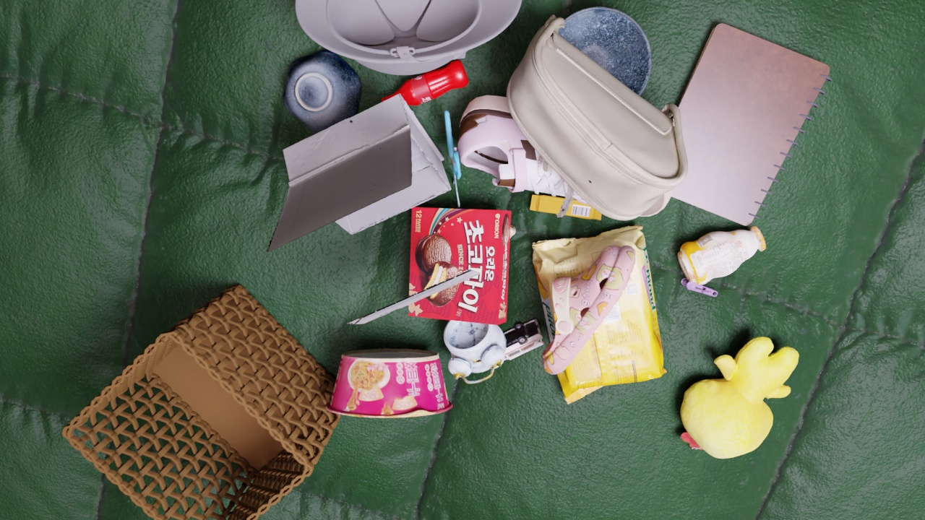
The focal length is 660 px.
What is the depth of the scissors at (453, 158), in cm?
87.5
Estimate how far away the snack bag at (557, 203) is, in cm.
92.6
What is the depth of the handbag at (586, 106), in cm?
78.8
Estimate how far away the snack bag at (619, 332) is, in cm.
93.7
